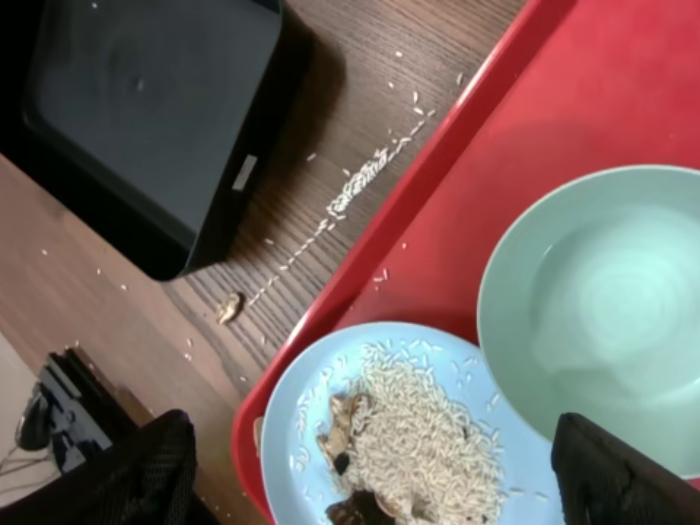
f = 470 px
- How far ahead of the fingertips is the black tray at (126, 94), measured along the gripper's pointing direction? A rough figure will do.
- 29 cm
- Should the end effector go left or right so it's aligned with the black tray?
- Left
- In image space from the wrist cam, does the gripper go up or down toward the black tray?
- Up
